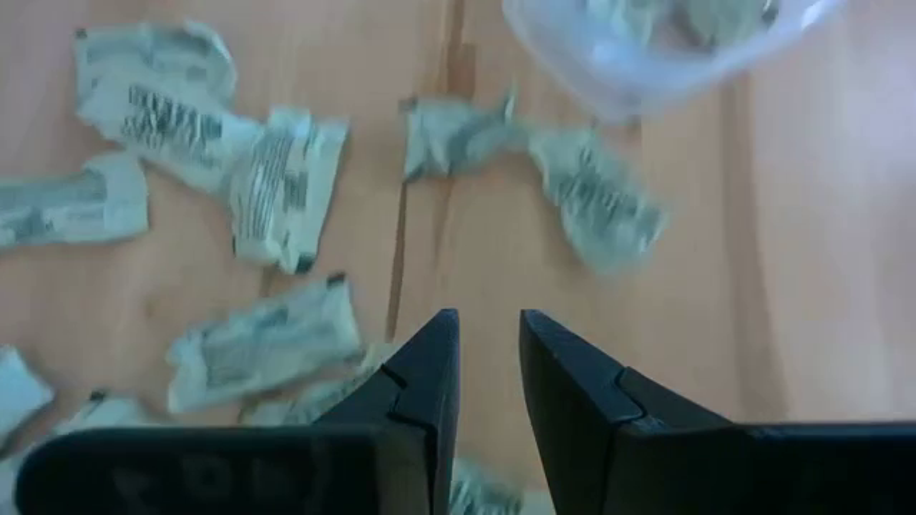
What's the grasp width for the green-white packet at (x=239, y=355)? Report lengths in mm. Roughly is fine. 26
How long is the green-white packet at (x=239, y=355)? Report lengths in mm. Roughly is fine. 55
What's the camera depth reading for the green-white packet at (x=239, y=355)? Report lengths in mm. Roughly is fine. 142
